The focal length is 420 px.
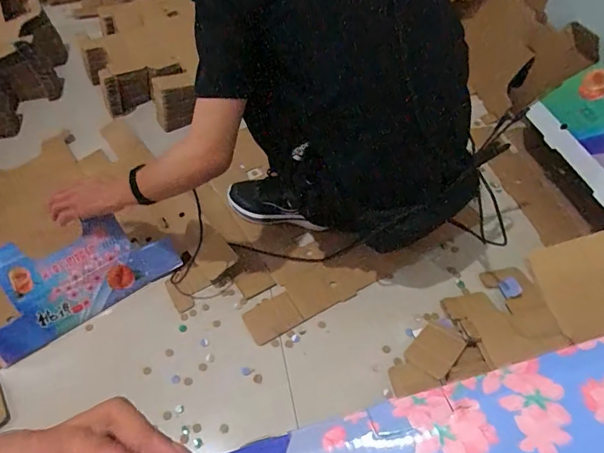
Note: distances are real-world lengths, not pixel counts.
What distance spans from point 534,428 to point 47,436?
237 mm

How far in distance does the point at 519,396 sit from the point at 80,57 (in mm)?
1563

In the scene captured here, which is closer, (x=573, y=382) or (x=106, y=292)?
(x=573, y=382)

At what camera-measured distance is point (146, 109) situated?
123.5cm

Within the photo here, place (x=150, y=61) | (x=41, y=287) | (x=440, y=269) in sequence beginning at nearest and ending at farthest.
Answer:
(x=41, y=287)
(x=440, y=269)
(x=150, y=61)

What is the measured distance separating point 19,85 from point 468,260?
1.421m

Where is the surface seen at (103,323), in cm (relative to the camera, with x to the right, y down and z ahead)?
(-42.0, 20.5, 85.9)

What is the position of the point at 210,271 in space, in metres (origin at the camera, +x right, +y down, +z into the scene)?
(-0.202, 0.098, 0.912)

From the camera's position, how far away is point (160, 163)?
72.6 cm

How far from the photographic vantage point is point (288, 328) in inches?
34.01

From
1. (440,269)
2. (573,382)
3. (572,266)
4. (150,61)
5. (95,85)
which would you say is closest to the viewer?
(573,382)

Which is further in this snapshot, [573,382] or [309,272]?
[309,272]

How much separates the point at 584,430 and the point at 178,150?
666 millimetres

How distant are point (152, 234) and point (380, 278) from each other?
0.549m

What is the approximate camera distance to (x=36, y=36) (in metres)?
1.248

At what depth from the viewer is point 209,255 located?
923 mm

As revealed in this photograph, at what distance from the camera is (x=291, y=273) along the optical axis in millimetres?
925

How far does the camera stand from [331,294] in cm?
91.0

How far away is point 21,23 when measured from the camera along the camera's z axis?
121.4cm

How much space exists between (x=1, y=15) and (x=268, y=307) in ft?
4.395

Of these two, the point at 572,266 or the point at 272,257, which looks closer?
the point at 572,266

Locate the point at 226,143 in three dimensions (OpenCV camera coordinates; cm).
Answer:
(-12.4, -13.5, 68.1)

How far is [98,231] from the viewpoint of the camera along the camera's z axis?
84.6 centimetres
